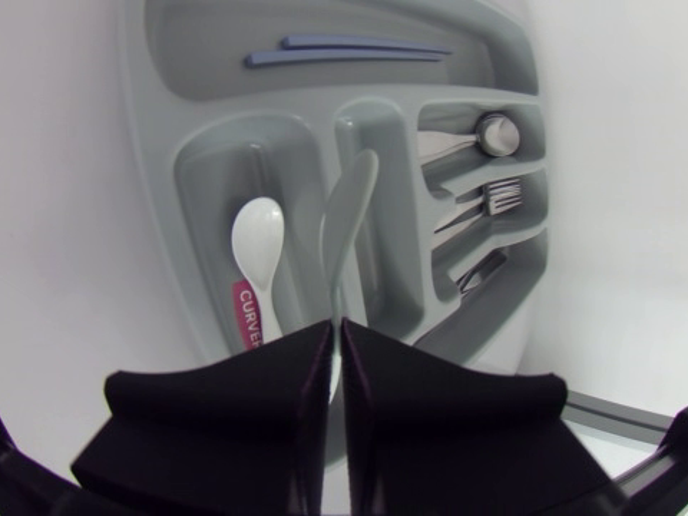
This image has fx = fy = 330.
Question: Is the surface at [354, 60] nearer the camera than the surface at [528, 244], or is it the reverse?
Answer: The surface at [354, 60] is the nearer one.

Question: Is the surface at [225, 50] nearer the camera than the surface at [285, 290], or is it the reverse?
Answer: The surface at [225, 50] is the nearer one.

Question: Is the surface at [469, 360] nearer the camera than the surface at [162, 263], or is it the reverse?
Answer: The surface at [162, 263] is the nearer one.

